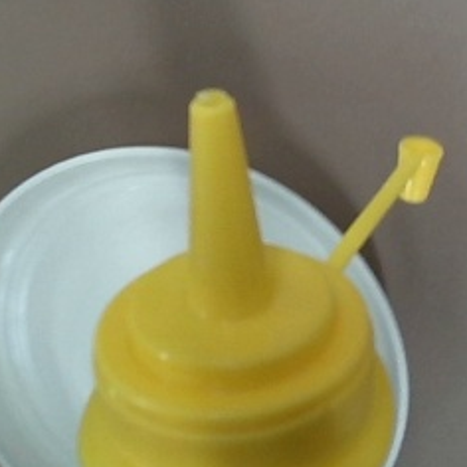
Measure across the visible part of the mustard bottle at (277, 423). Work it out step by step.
Real size ≈ 3.9 cm
Edges: (98, 348), (381, 466)
Size in pixels = √((381 − 98)² + (466 − 348)²) = 307 px
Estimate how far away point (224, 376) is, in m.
0.089
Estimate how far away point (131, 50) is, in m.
0.309
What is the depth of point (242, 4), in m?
0.296
